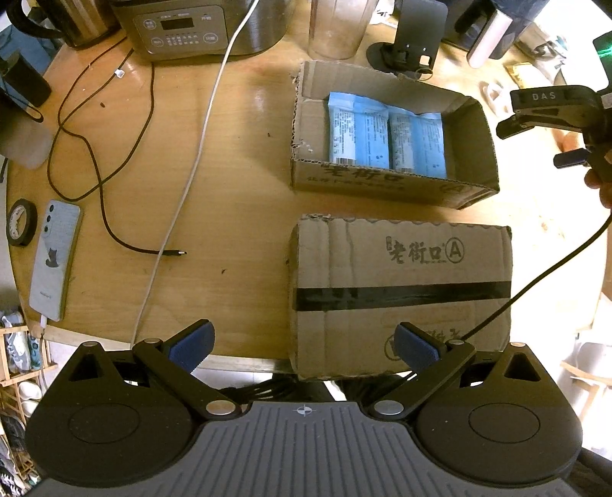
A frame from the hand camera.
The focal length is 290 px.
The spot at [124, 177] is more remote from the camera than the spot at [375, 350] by 79 millimeters.
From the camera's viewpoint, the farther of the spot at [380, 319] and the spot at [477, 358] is the spot at [380, 319].
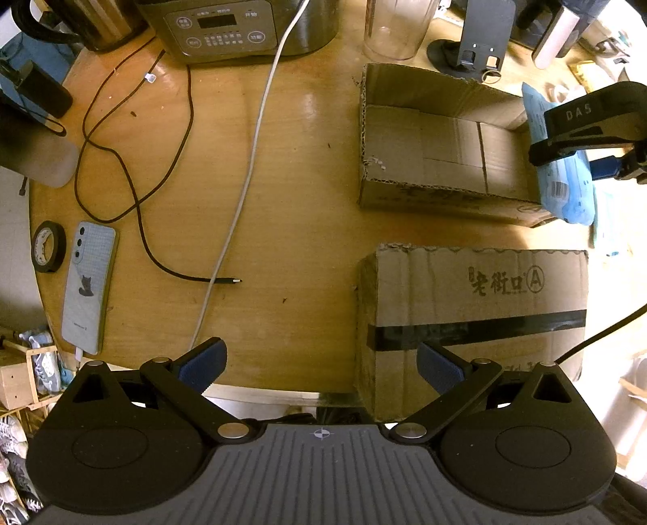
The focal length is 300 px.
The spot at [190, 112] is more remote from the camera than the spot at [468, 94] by 52 millimeters.
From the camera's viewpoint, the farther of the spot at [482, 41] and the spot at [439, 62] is the spot at [439, 62].
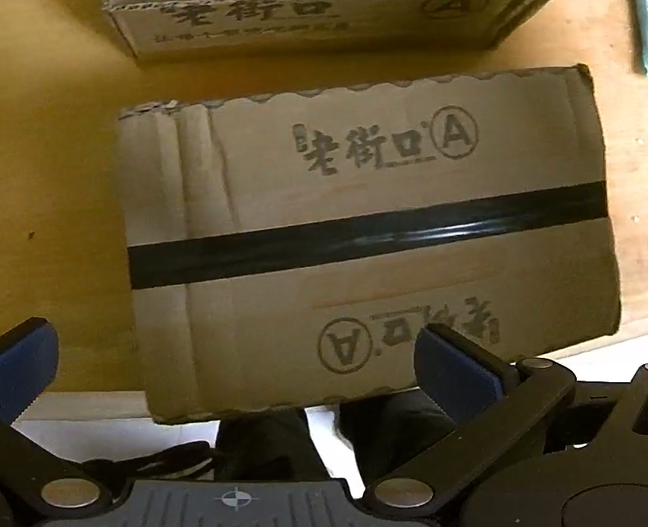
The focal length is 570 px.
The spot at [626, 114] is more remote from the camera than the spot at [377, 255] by 117 millimeters.
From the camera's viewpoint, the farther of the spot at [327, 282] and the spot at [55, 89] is the spot at [55, 89].
